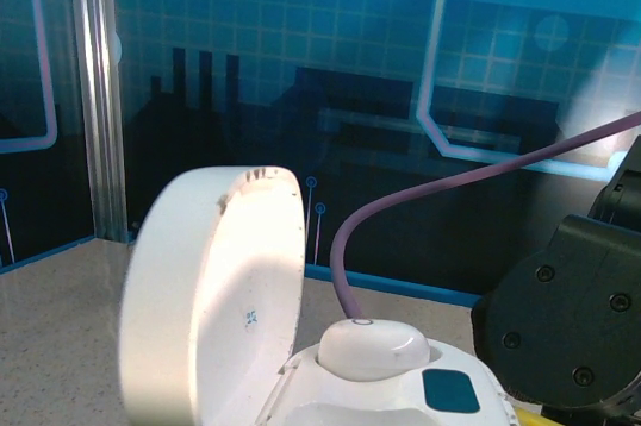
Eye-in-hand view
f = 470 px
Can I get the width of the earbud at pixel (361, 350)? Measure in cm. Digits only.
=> 1.1
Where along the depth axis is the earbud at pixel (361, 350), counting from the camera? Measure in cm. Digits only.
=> 8.0
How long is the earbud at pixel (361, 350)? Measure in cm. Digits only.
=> 2.0
